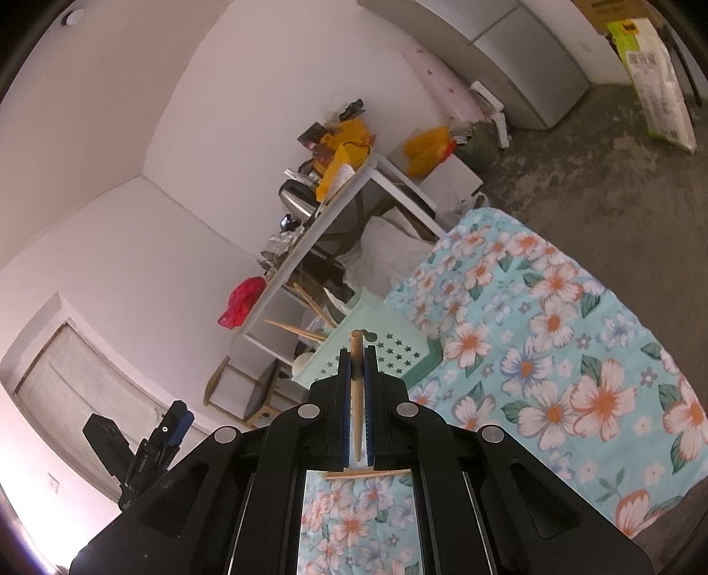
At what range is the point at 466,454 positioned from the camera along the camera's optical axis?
64 mm

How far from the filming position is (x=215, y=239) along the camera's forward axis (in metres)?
2.39

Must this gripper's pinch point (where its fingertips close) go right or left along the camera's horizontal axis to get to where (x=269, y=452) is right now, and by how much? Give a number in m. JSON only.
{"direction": "left", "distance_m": 0.025}

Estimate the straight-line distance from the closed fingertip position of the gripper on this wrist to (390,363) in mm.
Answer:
247

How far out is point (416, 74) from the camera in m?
1.54

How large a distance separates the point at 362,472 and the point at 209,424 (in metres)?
1.62

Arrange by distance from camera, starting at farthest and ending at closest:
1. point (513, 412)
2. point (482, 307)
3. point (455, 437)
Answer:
point (482, 307)
point (513, 412)
point (455, 437)

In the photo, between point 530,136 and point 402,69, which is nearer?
point 530,136

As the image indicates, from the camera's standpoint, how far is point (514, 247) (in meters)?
0.36

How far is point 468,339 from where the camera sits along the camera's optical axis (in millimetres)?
331

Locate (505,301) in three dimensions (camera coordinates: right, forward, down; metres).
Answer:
(0.187, 0.320, 0.014)

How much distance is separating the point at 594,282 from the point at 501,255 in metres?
0.17

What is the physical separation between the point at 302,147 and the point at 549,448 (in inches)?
89.26

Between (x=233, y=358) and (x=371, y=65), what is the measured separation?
2.42m

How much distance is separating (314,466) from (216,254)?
2647 millimetres

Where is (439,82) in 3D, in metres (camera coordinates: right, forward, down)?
(0.555, 1.467, -1.497)

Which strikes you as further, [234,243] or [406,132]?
[234,243]

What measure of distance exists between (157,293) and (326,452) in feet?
7.21

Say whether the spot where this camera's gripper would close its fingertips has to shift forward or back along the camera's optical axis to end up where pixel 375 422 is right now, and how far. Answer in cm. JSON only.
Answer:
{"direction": "back", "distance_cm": 5.3}

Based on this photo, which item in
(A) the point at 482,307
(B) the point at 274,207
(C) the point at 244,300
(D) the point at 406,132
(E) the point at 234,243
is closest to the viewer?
(A) the point at 482,307

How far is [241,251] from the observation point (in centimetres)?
254.5

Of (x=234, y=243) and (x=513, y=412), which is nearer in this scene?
(x=513, y=412)

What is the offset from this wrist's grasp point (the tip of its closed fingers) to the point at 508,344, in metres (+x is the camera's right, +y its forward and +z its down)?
(0.166, 0.145, 0.024)

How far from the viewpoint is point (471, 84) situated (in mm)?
1437

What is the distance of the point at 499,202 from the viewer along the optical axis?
133.1cm

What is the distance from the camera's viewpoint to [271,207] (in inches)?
88.28

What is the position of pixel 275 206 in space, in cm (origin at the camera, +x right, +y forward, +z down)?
(-75.2, 223.0, -74.3)
